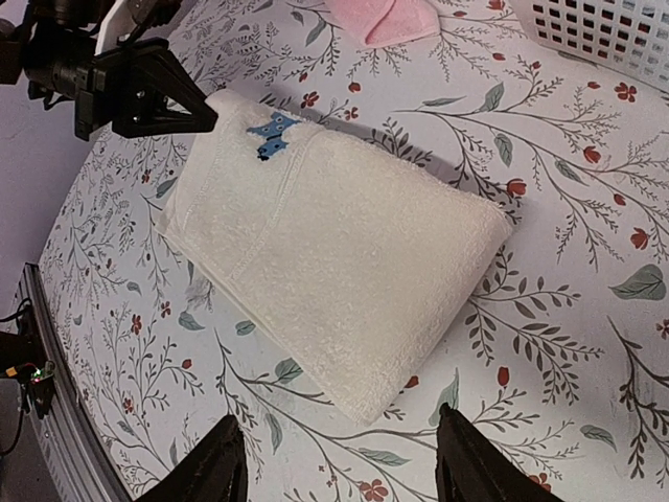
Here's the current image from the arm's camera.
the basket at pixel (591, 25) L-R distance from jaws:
0.141 metres right.
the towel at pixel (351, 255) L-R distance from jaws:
0.007 metres right.
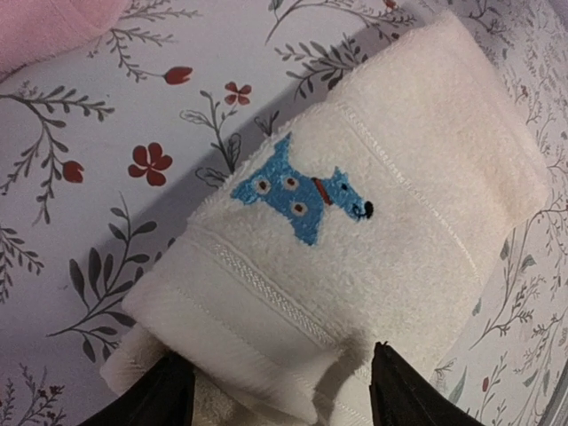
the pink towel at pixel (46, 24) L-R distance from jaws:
0.103 metres left.
